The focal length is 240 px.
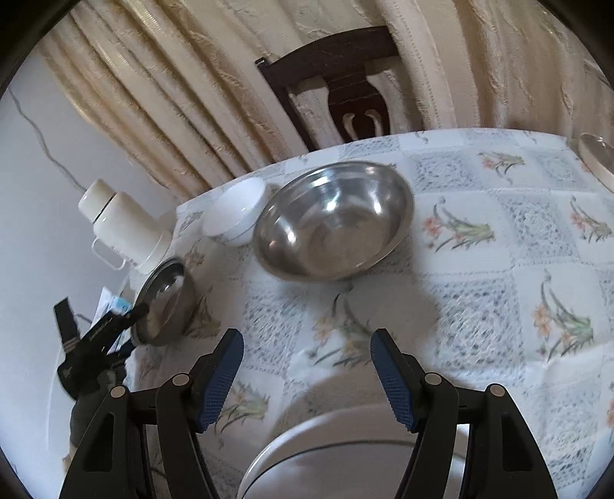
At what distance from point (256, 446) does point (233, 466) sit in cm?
4.0

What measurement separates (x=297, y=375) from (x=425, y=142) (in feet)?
1.168

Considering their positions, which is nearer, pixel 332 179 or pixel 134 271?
pixel 332 179

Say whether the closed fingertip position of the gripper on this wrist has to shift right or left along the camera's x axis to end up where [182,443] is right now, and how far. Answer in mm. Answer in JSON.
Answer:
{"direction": "left", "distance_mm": 35}

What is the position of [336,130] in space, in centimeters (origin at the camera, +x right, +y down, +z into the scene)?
(8.5, -42.4, 62.7)

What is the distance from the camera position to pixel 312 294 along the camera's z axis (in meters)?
0.242

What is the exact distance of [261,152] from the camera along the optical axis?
662 millimetres

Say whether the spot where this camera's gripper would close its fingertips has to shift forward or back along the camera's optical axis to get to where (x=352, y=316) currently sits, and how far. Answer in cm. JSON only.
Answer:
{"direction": "forward", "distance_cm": 8.0}

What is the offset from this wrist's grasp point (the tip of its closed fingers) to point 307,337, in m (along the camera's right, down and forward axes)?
(-0.002, 0.026, 0.087)

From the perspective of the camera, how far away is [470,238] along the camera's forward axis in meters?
0.194

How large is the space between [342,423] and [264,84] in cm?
74.3

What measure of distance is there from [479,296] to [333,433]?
0.159 meters

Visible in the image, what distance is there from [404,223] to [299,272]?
0.116m

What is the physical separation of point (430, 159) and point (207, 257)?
379 mm

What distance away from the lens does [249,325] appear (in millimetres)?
255

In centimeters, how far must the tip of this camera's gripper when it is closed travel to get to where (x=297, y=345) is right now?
9.4

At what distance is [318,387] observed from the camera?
185mm

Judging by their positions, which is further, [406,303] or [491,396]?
[406,303]

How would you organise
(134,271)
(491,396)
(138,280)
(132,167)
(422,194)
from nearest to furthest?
(491,396) < (422,194) < (138,280) < (134,271) < (132,167)

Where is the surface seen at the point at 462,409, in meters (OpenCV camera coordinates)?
(0.053, 0.048, 0.059)

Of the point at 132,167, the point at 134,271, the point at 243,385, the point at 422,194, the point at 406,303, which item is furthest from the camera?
the point at 132,167

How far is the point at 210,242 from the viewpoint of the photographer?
395 mm

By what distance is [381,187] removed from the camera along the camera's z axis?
229 millimetres

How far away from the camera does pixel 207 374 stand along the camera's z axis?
0.076m

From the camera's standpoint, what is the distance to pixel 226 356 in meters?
0.091

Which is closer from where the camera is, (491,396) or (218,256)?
(491,396)

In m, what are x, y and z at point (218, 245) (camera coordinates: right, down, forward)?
(-0.152, -0.042, 0.377)
